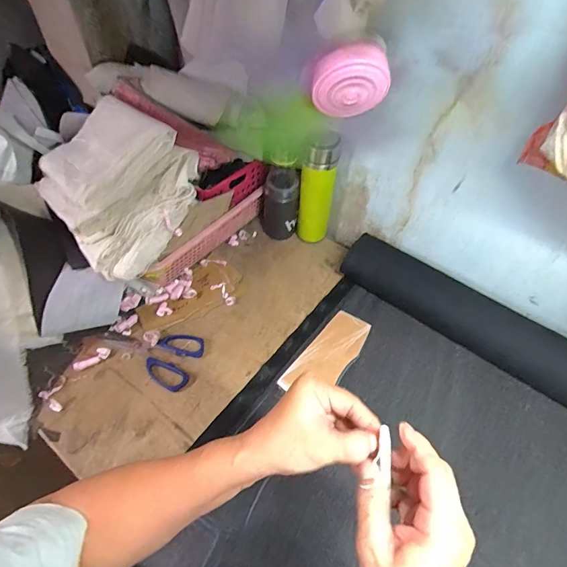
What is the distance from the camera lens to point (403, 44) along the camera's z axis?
0.510 meters

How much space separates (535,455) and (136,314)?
673 mm

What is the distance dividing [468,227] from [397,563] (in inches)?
20.68

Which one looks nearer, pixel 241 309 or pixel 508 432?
pixel 508 432

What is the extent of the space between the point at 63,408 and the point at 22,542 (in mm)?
354

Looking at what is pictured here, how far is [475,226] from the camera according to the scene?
611mm

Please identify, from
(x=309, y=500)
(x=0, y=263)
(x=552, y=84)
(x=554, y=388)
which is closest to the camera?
(x=552, y=84)

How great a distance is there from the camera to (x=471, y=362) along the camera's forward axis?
644 mm

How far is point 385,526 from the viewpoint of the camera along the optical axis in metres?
0.247

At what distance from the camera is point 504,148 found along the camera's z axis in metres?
0.507

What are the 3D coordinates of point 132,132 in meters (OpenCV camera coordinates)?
(-0.220, -0.220, 0.550)

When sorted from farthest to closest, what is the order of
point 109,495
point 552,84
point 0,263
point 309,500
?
point 0,263 > point 309,500 > point 552,84 > point 109,495

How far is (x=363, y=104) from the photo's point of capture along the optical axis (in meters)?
0.379

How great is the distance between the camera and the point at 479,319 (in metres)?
0.673

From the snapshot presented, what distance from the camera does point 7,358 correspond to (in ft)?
1.825

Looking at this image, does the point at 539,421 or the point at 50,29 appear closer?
the point at 539,421

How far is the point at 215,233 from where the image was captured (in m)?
0.732

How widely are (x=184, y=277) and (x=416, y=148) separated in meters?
0.464

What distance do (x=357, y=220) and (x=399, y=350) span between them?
0.281 meters

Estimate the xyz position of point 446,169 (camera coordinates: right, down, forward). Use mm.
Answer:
(250, -174, 582)

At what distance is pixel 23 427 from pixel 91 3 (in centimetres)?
66.6

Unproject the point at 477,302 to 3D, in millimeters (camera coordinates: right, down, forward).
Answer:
(350, 34, 682)
